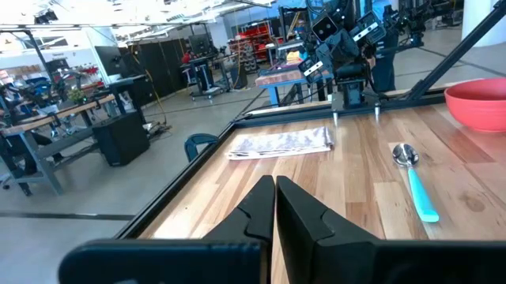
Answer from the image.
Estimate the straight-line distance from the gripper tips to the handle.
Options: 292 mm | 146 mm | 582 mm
292 mm
